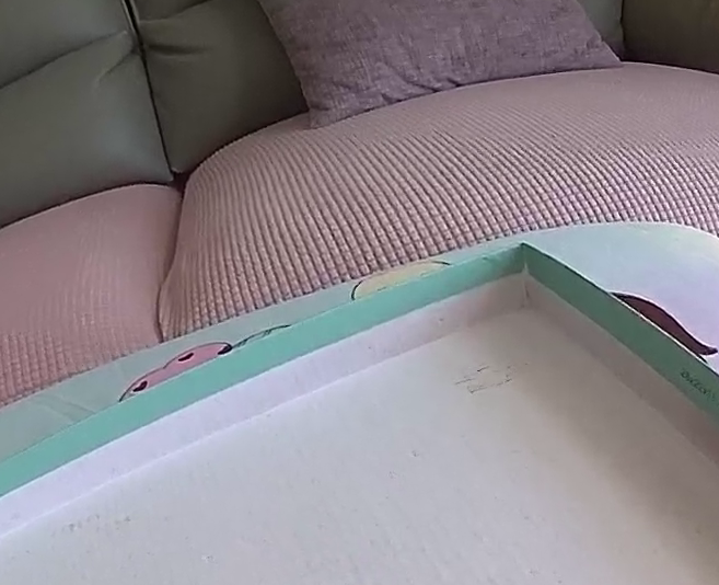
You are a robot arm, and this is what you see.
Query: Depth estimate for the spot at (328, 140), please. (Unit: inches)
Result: approx. 26.3 in
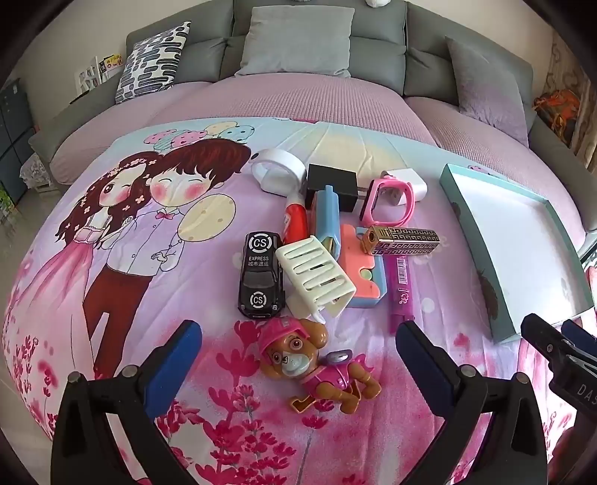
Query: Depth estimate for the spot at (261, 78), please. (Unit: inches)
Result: approx. 21.9 in
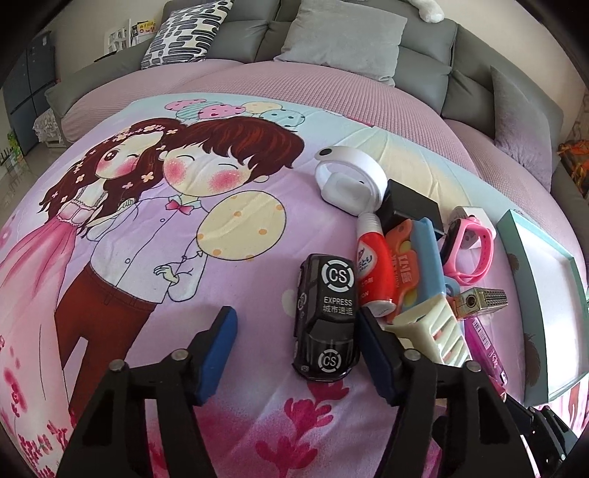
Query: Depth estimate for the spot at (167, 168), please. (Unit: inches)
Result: approx. 7.1 in
